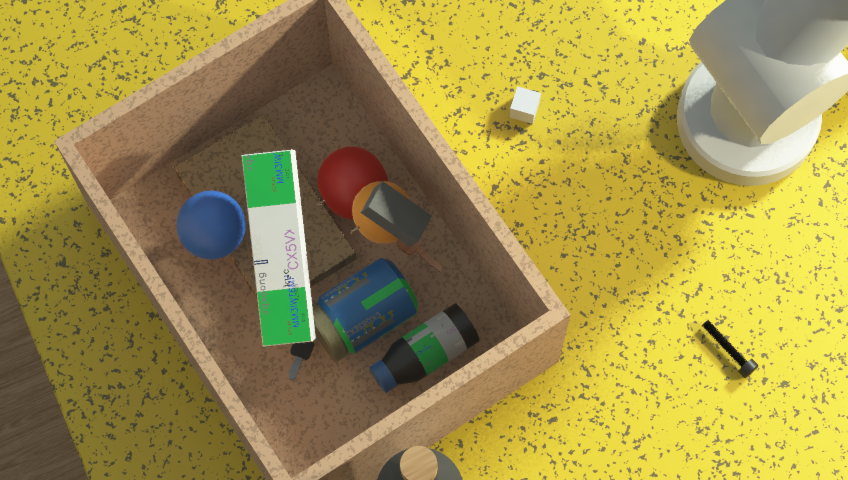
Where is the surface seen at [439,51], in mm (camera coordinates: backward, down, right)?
(-1975, -194, 16)

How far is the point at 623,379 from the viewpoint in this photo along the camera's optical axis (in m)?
1.87

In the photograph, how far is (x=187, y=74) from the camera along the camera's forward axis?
1.78 meters

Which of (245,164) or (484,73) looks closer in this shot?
(245,164)

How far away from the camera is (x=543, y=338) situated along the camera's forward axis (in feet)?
5.68

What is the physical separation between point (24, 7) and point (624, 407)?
743mm

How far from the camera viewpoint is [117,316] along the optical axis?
6.200ft

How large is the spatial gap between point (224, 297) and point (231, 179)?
0.387 feet

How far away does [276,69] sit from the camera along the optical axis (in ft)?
6.21

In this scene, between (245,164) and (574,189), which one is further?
(574,189)

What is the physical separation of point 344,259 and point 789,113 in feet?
1.48

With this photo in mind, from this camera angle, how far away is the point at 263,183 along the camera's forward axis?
5.845 ft

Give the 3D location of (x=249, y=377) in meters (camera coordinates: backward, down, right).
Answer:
(-1.867, 0.134, -0.170)

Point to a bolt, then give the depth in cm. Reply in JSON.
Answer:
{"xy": [730, 349], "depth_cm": 186.3}

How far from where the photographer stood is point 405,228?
1789 mm

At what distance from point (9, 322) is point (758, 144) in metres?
1.31

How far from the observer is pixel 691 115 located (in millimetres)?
1914
